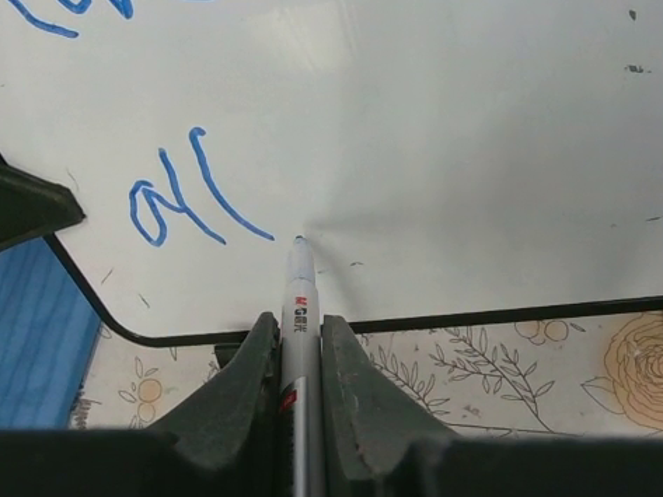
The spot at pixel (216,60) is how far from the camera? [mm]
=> approximately 171 mm
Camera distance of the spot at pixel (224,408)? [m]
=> approximately 0.086 m
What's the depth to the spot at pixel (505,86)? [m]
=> approximately 0.160 m
